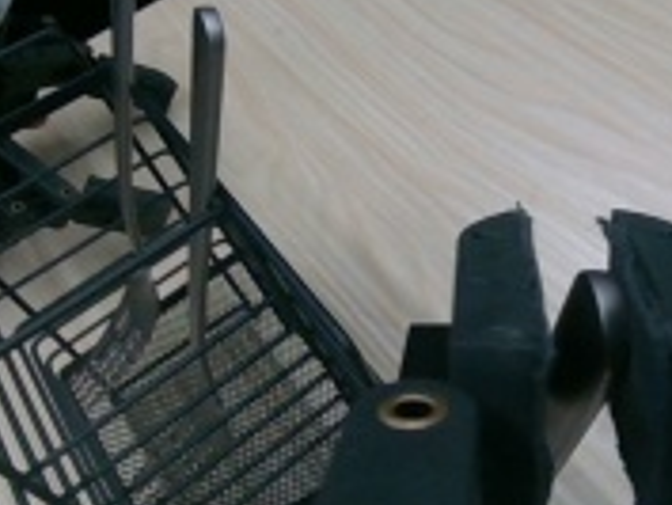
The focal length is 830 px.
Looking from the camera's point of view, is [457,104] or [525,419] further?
[457,104]

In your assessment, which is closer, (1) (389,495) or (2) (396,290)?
(1) (389,495)

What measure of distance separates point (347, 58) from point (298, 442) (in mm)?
217

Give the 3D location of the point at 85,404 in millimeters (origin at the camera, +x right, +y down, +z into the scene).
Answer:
(-95, 59, 347)

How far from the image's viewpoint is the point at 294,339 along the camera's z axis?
34.6 cm

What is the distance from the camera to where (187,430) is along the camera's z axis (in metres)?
0.337

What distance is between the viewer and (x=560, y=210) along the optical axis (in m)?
0.346

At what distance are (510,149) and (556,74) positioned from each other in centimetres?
5.4

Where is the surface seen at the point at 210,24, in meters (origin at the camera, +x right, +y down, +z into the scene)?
(-0.023, -0.043, 0.161)

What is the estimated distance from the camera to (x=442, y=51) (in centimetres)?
42.9

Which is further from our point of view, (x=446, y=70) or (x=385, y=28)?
(x=385, y=28)

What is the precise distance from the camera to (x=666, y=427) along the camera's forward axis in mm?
75

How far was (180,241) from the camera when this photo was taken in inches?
7.60

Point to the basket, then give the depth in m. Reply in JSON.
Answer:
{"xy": [168, 377], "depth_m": 0.347}

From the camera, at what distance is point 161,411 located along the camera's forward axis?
0.344 meters

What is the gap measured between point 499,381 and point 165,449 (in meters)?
0.276

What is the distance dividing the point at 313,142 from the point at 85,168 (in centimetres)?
11.8

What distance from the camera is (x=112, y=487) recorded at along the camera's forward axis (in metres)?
0.322
